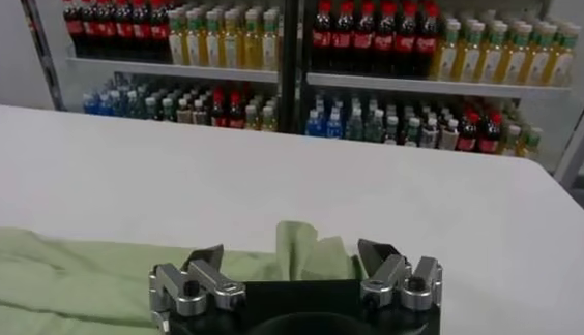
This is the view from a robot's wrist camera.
Check if the spot at (32, 150) is closer to camera than the spot at (146, 320). Answer yes or no.
no

Checking: how far is the spot at (225, 132) from my camera right now?
Roughly 60.7 cm.

How far do you reckon the spot at (298, 236) is from the spot at (225, 132)?
Looks like 31.2 cm.

What is the distance between the spot at (444, 178) and the spot at (146, 320), measured point to point?
roughly 42.2 cm

Assess if the spot at (298, 236) is at a larger distance from the camera than the spot at (175, 105). Answer yes or no.
no

what is distance of the spot at (444, 178) to the camera
Estimated at 50.0 cm.

Looking at this photo, what's the depth of the spot at (168, 9)?
Looks like 128.7 cm.

The spot at (175, 105) is how far from the spot at (168, 9)?
Roughly 36.6 cm in a straight line.

